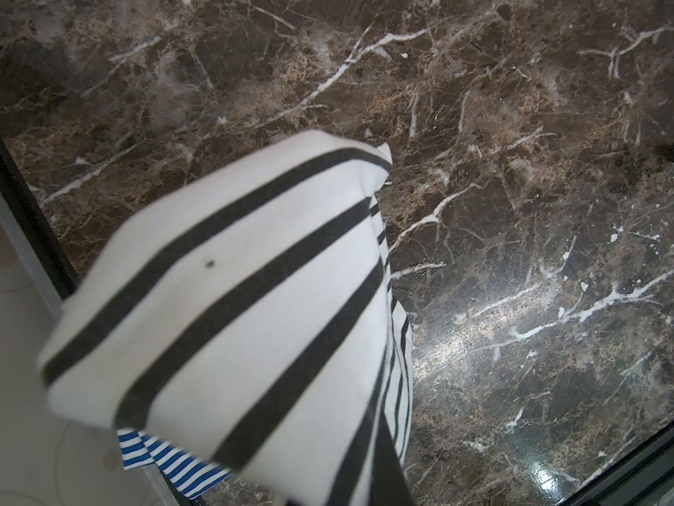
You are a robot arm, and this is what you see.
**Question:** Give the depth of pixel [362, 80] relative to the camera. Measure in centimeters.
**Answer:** roughly 27.8 centimeters

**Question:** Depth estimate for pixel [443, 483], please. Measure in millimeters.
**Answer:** roughly 293 millimeters

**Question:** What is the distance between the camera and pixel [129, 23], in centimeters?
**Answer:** roughly 25.8 centimeters

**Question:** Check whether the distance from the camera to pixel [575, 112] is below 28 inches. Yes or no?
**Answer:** yes

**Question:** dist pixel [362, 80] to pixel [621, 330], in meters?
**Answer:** roughly 0.386 meters

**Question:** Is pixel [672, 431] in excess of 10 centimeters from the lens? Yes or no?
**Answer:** yes

